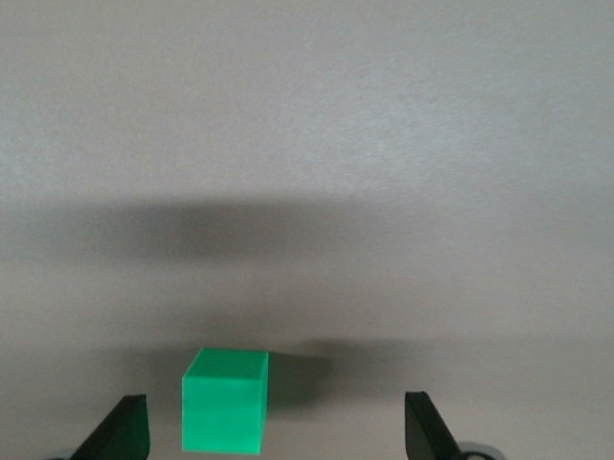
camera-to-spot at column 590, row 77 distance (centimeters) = 20.2
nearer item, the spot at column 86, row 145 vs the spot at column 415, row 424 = spot at column 415, row 424
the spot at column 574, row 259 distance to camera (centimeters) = 21.1
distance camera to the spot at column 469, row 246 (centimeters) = 21.1
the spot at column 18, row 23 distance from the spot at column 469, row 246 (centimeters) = 23.4
